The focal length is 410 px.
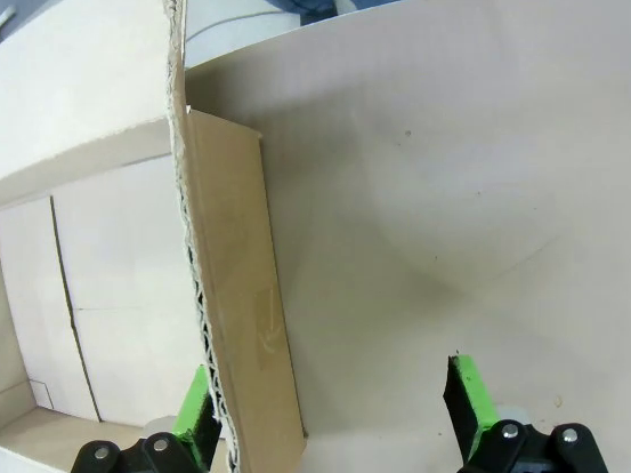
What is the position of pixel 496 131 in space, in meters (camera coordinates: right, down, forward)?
(0.122, -0.071, 0.254)

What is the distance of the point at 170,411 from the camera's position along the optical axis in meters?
0.337

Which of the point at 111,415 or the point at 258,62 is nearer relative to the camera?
the point at 258,62

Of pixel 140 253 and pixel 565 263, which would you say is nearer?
pixel 565 263

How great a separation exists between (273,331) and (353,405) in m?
0.089

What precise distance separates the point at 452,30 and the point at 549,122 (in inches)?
3.63

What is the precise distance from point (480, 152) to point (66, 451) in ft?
1.461

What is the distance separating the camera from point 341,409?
302 mm

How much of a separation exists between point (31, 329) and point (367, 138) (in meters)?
0.406

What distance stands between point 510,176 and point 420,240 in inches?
3.01

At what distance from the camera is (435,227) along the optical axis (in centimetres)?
27.1

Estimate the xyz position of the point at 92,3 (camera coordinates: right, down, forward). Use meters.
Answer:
(-0.148, -0.157, 0.217)

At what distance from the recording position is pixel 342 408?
30.1 centimetres

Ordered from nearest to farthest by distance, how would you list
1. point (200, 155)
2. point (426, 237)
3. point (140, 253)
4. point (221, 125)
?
point (200, 155) → point (221, 125) → point (426, 237) → point (140, 253)

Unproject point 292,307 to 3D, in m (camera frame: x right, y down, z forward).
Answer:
(-0.017, 0.053, 0.301)

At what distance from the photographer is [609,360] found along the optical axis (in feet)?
0.814

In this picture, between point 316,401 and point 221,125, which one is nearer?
point 221,125

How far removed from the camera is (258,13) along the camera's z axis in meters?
1.143

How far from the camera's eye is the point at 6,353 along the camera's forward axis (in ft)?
1.220

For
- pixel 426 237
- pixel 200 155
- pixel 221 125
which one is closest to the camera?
pixel 200 155

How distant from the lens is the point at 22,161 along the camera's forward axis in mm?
242

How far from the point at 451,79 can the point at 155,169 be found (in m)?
0.233

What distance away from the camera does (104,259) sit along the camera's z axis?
1.102 ft
